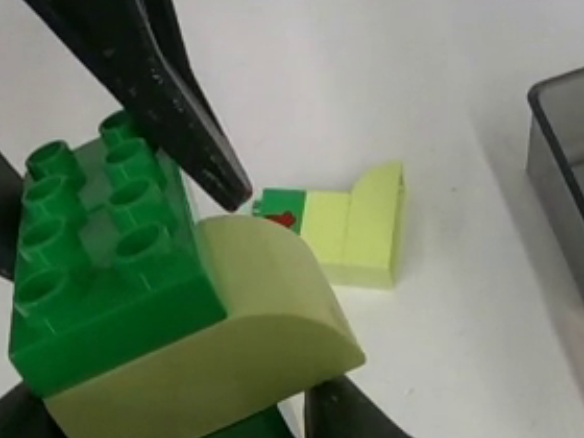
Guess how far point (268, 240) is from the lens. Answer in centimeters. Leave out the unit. 13.8
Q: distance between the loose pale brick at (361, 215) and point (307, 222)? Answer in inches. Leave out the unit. 0.9
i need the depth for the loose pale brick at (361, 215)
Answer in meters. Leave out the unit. 0.344
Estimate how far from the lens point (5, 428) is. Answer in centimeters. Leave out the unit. 10.4
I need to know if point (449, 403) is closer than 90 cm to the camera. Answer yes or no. yes
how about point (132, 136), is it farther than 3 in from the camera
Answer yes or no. yes
